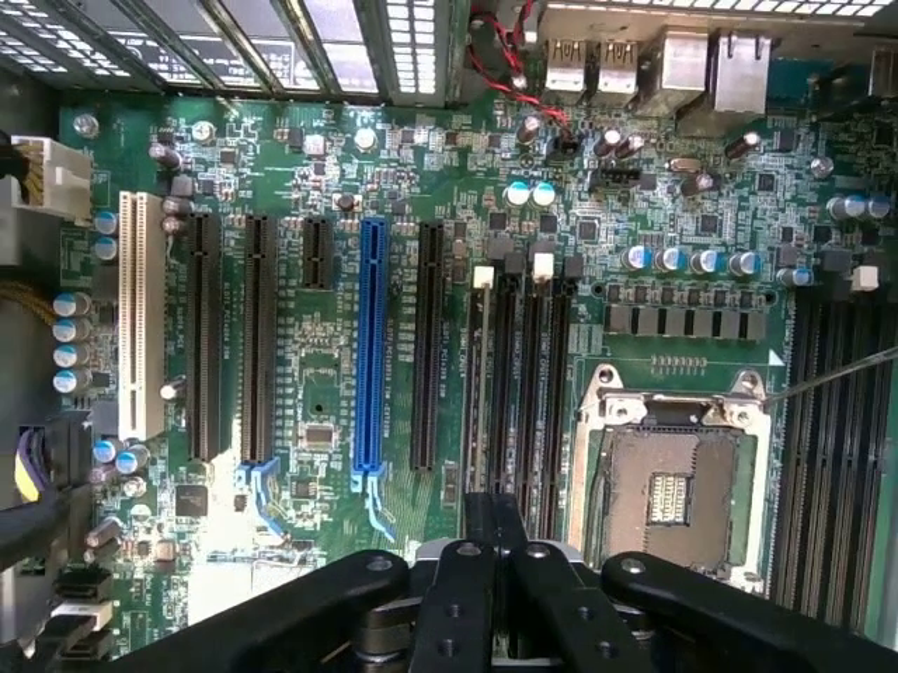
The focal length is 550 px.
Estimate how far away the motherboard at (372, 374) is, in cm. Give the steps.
Real size: about 26.2 cm
Edge pixels: (93, 374), (787, 374)
Size in pixels = 787 - 93 = 694 px
Depth = focal length * real size / size in pixels = 550 * 26.2 / 694 = 20.8 cm
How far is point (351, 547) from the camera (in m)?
0.211
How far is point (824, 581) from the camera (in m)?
0.215
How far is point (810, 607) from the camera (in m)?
0.217
